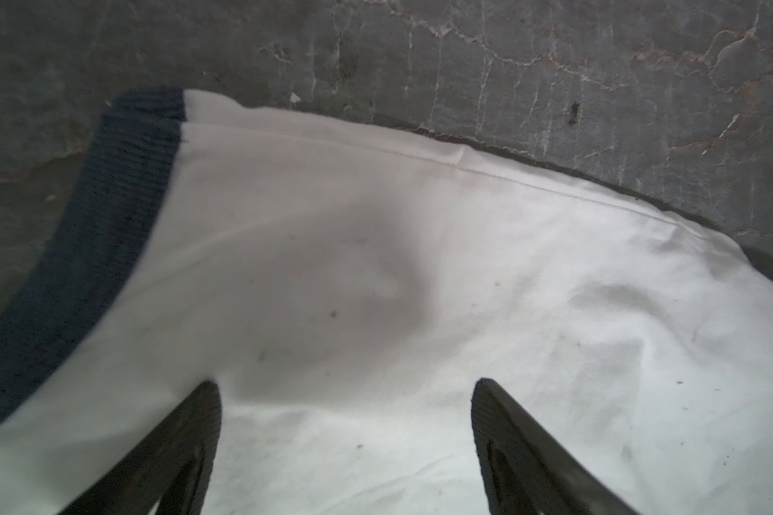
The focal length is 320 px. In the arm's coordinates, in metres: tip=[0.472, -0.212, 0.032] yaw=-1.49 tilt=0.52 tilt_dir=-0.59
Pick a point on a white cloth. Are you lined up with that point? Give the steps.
White cloth: pixel (364, 267)
Where the gripper would land: (335, 390)
Gap right in the image ~ 0.009 m
Gap up in the image ~ 0.038 m
Image right, in the arm's axes = (cos(yaw), sin(yaw)) = (cos(-1.49), sin(-1.49)) = (0.081, -0.997)
Image up, in the arm's axes = (-sin(yaw), cos(yaw)) = (0.997, 0.081)
Move = gap right * image right + gap up * image up = 0.009 * (0.081, -0.997) + 0.038 * (0.997, 0.081) = (0.039, -0.006) m
Goal = tip + move = (0.472, -0.212) + (0.039, -0.006) = (0.511, -0.218) m
Length of the move = sqrt(0.039**2 + (-0.006)**2) = 0.039 m
Lined up (within 0.02 m)? 0.039 >= 0.02, so no
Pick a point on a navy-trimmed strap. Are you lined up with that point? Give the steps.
Navy-trimmed strap: pixel (46, 338)
Where the gripper would land: (335, 390)
Gap right in the image ~ -0.075 m
Gap up in the image ~ 0.026 m
Image right, in the arm's axes = (cos(yaw), sin(yaw)) = (cos(-1.49), sin(-1.49)) = (0.081, -0.997)
Image up, in the arm's axes = (-sin(yaw), cos(yaw)) = (0.997, 0.081)
Move = gap right * image right + gap up * image up = -0.075 * (0.081, -0.997) + 0.026 * (0.997, 0.081) = (0.020, 0.077) m
Goal = tip + move = (0.472, -0.212) + (0.020, 0.077) = (0.492, -0.135) m
Length of the move = sqrt(0.020**2 + 0.077**2) = 0.080 m
Lined up (within 0.02 m)? 0.080 >= 0.02, so no
